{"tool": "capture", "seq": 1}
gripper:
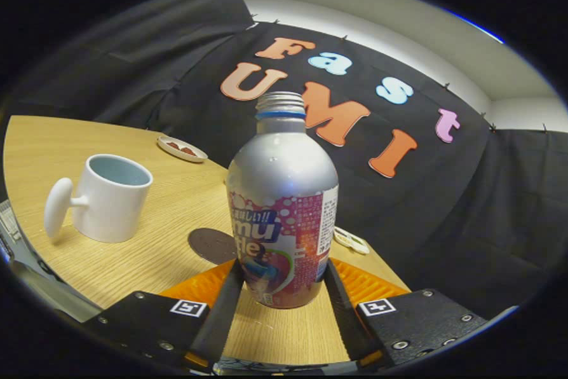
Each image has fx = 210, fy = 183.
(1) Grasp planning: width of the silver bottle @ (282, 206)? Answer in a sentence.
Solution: A grasp on the silver bottle @ (282, 206) requires a jaw opening of about 61 mm.
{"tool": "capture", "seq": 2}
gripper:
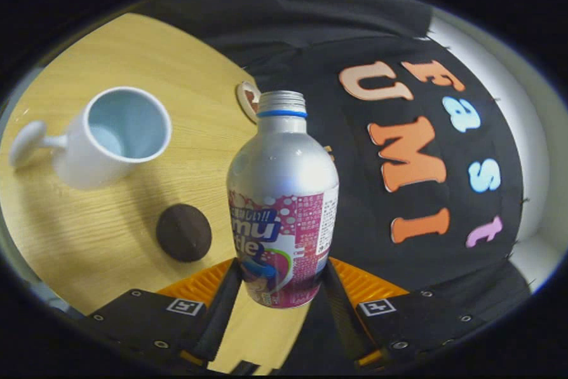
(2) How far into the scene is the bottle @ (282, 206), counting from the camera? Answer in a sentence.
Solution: Along the camera's viewing axis, the bottle @ (282, 206) is 99 mm out.
